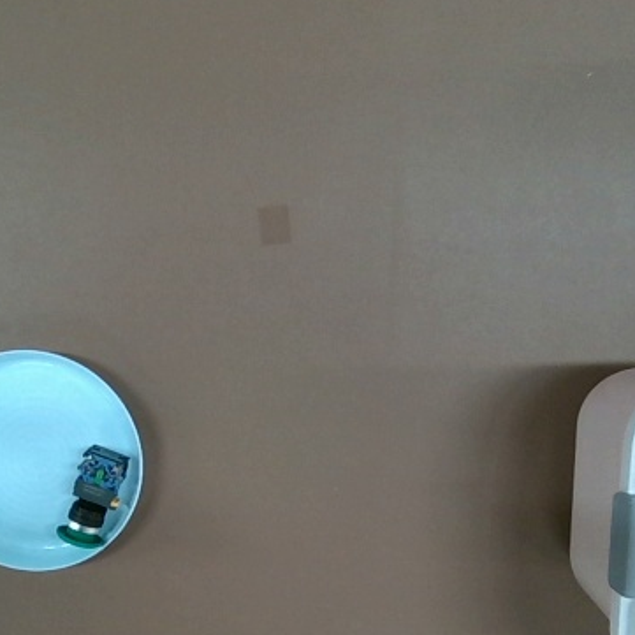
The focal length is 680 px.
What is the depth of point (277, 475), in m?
0.570
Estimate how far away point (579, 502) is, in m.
0.532
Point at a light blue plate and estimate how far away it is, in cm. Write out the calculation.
Pixel: (11, 423)
Edge pixels: (30, 350), (30, 570)
Size in the image = 570 - 350 = 220 px
True size ~ 18.4 cm
Depth = focal length * true size / size in the image = 680 * 18.4 / 220 = 56.9 cm
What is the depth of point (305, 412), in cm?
56.2
